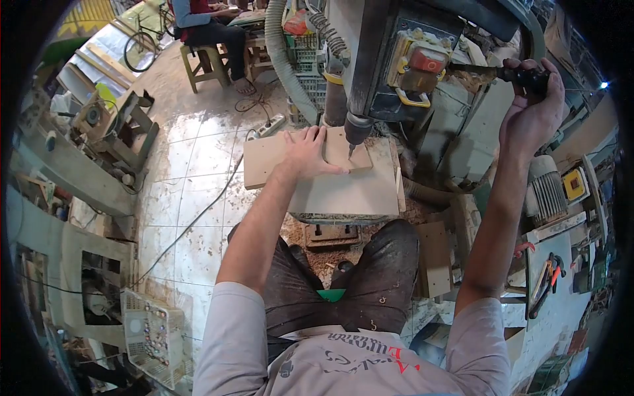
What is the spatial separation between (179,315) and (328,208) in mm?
878

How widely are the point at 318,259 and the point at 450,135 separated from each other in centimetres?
92.6

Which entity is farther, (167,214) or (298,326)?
(167,214)

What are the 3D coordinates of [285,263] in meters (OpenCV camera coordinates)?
(-0.085, 0.155, 0.503)

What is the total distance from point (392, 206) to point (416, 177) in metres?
0.74

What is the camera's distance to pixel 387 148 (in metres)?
0.49

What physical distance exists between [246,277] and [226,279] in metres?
0.03

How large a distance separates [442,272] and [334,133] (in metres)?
0.65

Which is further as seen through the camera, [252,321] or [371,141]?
[371,141]

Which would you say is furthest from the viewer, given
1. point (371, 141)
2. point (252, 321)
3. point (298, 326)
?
point (371, 141)

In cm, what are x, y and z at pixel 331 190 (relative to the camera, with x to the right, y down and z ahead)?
(3.0, -2.8, 45.4)

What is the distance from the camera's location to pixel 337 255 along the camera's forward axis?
88.3 cm

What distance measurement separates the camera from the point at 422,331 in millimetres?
756

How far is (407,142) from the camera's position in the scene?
1007 mm

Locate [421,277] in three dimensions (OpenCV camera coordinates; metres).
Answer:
(0.399, 0.288, 0.679)

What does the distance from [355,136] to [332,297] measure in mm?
431

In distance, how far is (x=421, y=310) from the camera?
80.1 centimetres

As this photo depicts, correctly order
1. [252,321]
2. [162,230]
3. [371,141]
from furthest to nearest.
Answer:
[162,230]
[371,141]
[252,321]

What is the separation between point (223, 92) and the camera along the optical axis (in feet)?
4.09

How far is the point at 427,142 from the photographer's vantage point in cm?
92.6

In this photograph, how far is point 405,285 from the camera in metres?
0.47

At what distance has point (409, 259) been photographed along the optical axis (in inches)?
19.83
